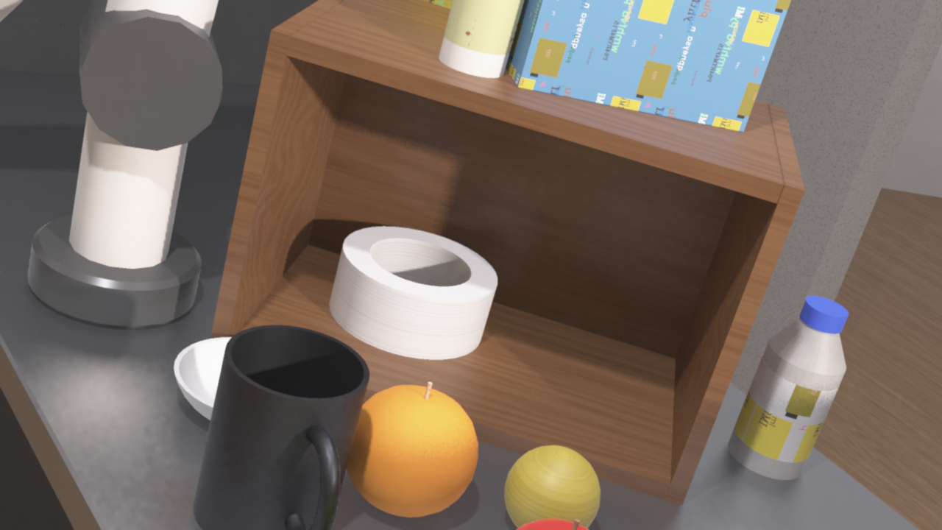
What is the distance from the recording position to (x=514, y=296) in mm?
1010

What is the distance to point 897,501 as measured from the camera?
2901mm

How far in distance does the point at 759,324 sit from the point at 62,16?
6.591 ft

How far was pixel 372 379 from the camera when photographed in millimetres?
856

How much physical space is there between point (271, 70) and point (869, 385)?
2963 millimetres

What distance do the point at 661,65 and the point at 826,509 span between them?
32.8 cm

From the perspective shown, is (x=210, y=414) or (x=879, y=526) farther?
(x=879, y=526)

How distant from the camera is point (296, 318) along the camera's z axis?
90.6 cm

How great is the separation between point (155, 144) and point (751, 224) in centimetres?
38.6

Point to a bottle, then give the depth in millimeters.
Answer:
(792, 392), 873 millimeters

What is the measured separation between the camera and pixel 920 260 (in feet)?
14.906

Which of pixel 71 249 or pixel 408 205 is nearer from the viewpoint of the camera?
pixel 71 249

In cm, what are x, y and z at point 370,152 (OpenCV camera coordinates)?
(-7.8, -8.7, 98.7)

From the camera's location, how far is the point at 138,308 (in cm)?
85.0

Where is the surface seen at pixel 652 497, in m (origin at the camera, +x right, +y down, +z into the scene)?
(0.118, 0.152, 0.834)

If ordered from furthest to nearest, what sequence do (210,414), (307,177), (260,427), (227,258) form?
(307,177) → (227,258) → (210,414) → (260,427)

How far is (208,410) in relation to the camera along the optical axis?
0.754 meters

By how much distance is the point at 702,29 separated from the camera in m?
0.794
